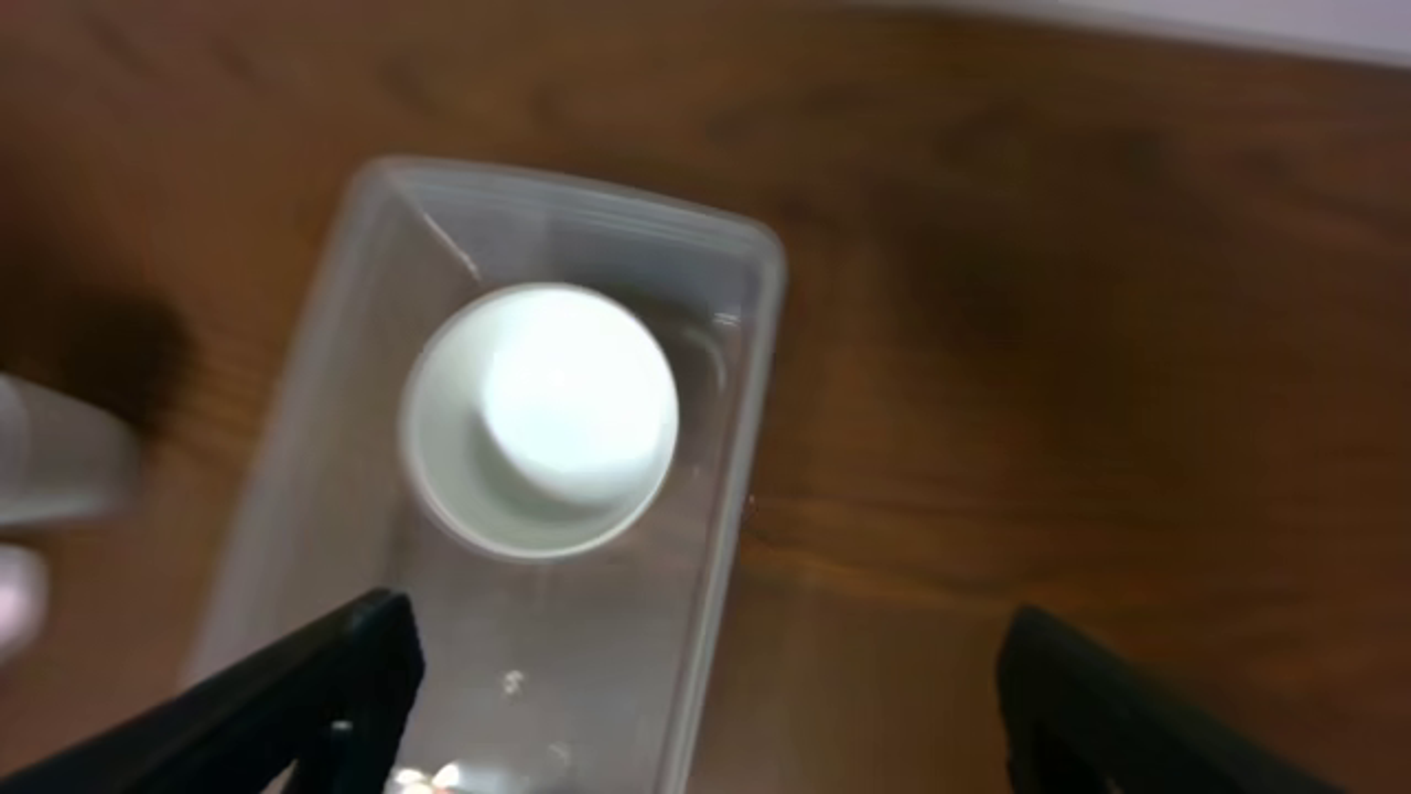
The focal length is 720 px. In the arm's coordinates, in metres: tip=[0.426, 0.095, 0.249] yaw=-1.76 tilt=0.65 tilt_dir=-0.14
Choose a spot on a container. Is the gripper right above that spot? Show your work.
Container: at (565, 642)
Going straight down, the gripper lands at: (722, 580)
Error right in the picture ≈ -0.077 m
Error up in the picture ≈ -0.031 m
Picture right, in the arm's axes = (cos(yaw), sin(yaw)) = (cos(-1.76), sin(-1.76)) = (-0.188, -0.982)
Picture up, in the arm's axes = (-sin(yaw), cos(yaw)) = (0.982, -0.188)
Move = error right × picture right + error up × picture up = -0.077 × (-0.188, -0.982) + (-0.031) × (0.982, -0.188) = (-0.016, 0.081) m
Target = tip + move = (0.426, 0.095) + (-0.016, 0.081) = (0.410, 0.176) m
Length of the move = √((-0.016)² + 0.081²) = 0.083 m
Lined up (within 0.02 m)? 0.083 ≥ 0.02, so no
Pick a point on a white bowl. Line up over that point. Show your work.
White bowl: at (541, 420)
Going straight down, the gripper lands at: (722, 580)
Error right in the picture ≈ -0.084 m
Error up in the picture ≈ 0.073 m
Picture right, in the arm's axes = (cos(yaw), sin(yaw)) = (cos(-1.76), sin(-1.76)) = (-0.188, -0.982)
Picture up, in the arm's axes = (-sin(yaw), cos(yaw)) = (0.982, -0.188)
Move = error right × picture right + error up × picture up = -0.084 × (-0.188, -0.982) + 0.073 × (0.982, -0.188) = (0.087, 0.069) m
Target = tip + move = (0.426, 0.095) + (0.087, 0.069) = (0.513, 0.164) m
Length of the move = √(0.087² + 0.069²) = 0.111 m
Lined up to begin with (within 0.02 m)? 0.111 ≥ 0.02, so no
